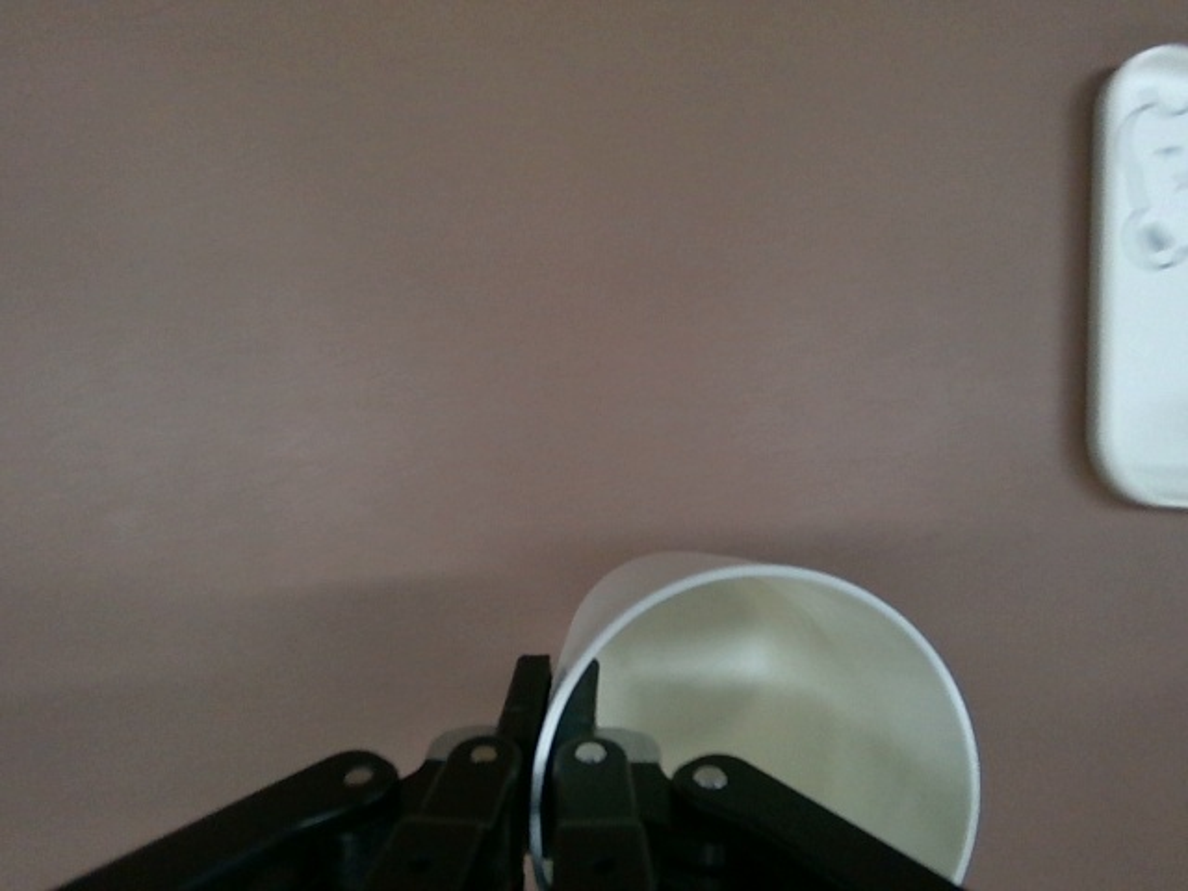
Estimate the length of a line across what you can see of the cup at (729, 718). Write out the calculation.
Actual size ≈ 7.5 cm
Edge pixels: (545, 720), (968, 716)
Apparent size = sqrt((968 - 545)^2 + (720 - 716)^2) = 423 px
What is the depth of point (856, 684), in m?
0.159
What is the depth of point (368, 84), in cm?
30.0
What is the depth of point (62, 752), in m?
0.269
